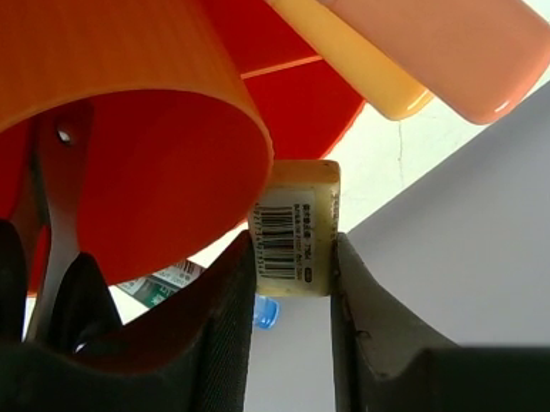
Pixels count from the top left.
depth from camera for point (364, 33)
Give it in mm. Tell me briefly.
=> About 109 millimetres from the camera.
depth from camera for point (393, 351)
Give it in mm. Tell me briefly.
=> About 73 millimetres from the camera.
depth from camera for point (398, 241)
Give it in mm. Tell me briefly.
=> About 476 millimetres from the camera.
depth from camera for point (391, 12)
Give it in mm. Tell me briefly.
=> About 103 millimetres from the camera.
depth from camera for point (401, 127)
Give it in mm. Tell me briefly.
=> About 364 millimetres from the camera.
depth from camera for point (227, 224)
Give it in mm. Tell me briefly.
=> About 135 millimetres from the camera.
